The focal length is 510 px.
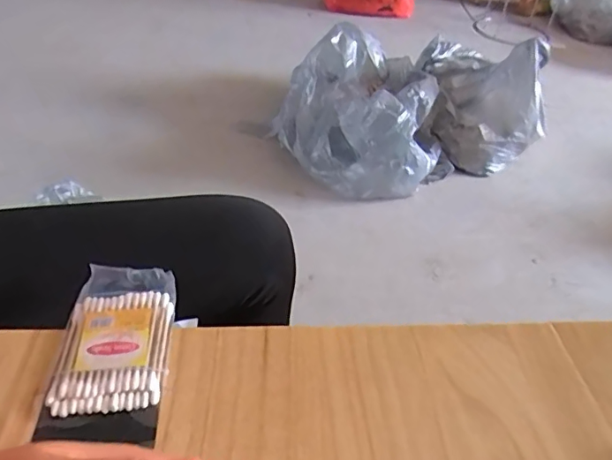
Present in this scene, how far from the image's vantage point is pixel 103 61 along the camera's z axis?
2.18 meters

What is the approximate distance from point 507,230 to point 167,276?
3.558ft

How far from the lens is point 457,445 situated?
0.932ft

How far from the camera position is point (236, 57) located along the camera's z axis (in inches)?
91.02

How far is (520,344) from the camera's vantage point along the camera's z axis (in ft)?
1.12

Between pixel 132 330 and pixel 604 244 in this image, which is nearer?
pixel 132 330

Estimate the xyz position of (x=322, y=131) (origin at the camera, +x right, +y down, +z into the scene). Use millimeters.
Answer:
(44, -257, 1353)

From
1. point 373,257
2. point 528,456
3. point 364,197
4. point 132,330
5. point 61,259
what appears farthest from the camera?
point 364,197

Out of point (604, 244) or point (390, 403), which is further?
point (604, 244)

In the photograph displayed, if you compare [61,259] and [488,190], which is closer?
[61,259]

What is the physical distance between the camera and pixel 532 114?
4.641 feet

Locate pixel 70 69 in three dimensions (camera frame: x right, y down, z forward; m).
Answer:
(-0.960, -0.654, 2.109)

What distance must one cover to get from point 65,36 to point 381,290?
1.80 meters

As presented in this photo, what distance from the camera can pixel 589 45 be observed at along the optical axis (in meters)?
2.29

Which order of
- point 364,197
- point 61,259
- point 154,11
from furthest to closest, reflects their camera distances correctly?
point 154,11, point 364,197, point 61,259

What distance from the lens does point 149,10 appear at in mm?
2339

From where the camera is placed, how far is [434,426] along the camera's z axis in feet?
0.96

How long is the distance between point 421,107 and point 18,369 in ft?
4.00

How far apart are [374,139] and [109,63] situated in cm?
146.5

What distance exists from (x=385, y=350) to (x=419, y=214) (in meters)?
0.99

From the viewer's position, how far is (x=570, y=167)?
1.66 m

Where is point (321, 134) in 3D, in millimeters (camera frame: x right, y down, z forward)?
(39, -249, 1349)

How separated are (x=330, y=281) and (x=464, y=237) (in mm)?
352
